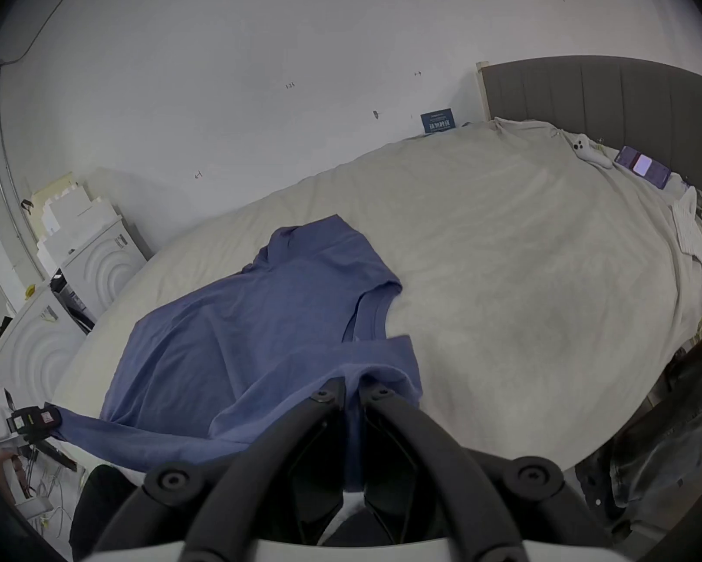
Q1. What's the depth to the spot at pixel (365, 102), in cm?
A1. 98.6 centimetres

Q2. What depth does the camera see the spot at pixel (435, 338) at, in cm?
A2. 24.7 centimetres

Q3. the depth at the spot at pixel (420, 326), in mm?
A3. 265 millimetres

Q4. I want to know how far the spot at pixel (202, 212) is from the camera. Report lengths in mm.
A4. 1223 millimetres

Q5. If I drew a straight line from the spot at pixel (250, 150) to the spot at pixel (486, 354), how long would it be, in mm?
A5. 1292 millimetres

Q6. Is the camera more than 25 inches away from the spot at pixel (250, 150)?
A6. yes

